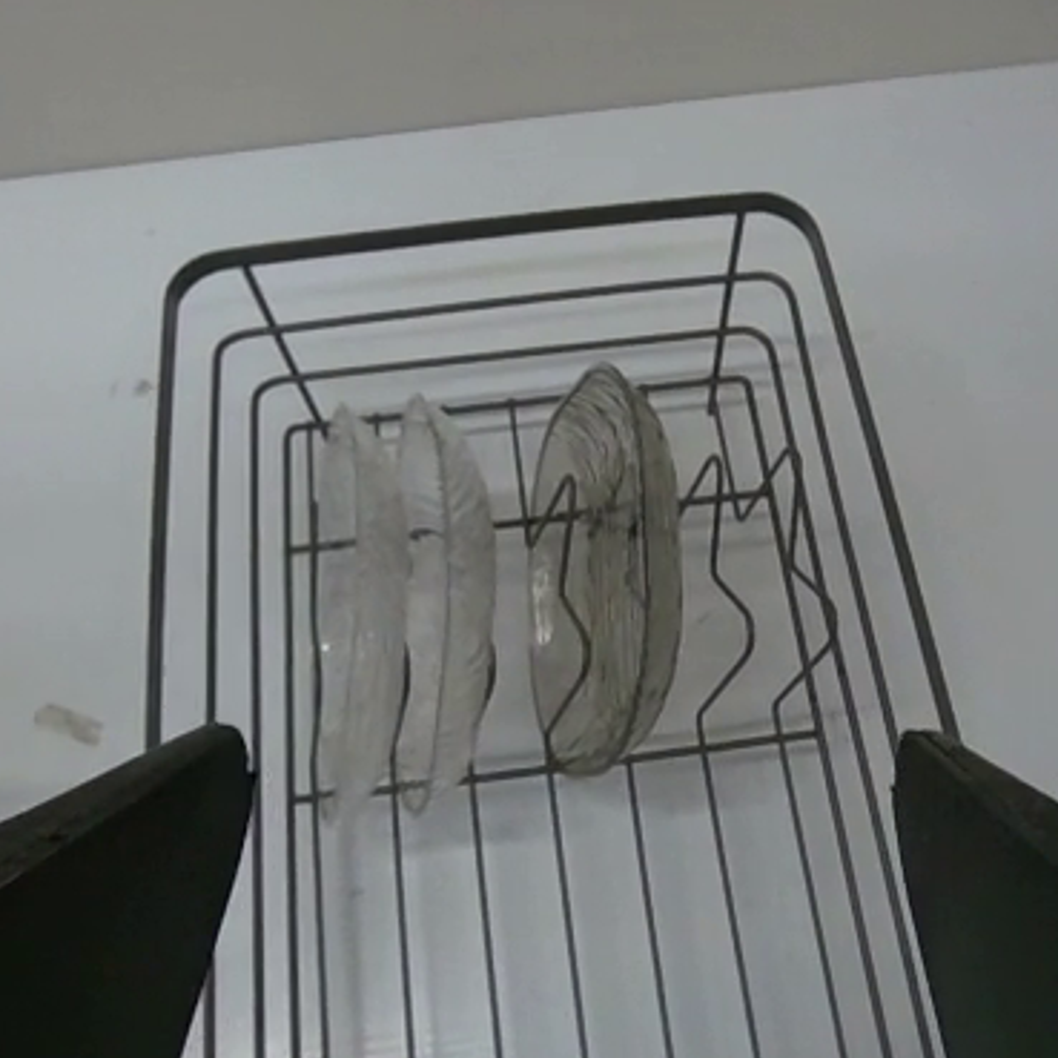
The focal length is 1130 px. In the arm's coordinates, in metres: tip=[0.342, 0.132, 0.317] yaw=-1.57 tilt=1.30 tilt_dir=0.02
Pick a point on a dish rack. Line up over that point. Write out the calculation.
Dish rack: pixel (549, 1036)
Where the gripper would land: (636, 996)
Gap right in the picture ≈ -0.032 m
Gap up in the picture ≈ -0.014 m
Picture right, in the arm's axes = (cos(yaw), sin(yaw)) = (cos(-1.57), sin(-1.57)) = (0.001, -1.000)
Picture up, in the arm's axes = (-sin(yaw), cos(yaw)) = (1.000, 0.001)
Move = gap right × picture right + gap up × picture up = -0.032 × (0.001, -1.000) + (-0.014) × (1.000, 0.001) = (-0.014, 0.032) m
Target = tip + move = (0.342, 0.132) + (-0.014, 0.032) = (0.328, 0.164) m
Length of the move = √((-0.014)² + 0.032²) = 0.035 m
Lined up to begin with (within 0.02 m)? 0.035 ≥ 0.02, so no
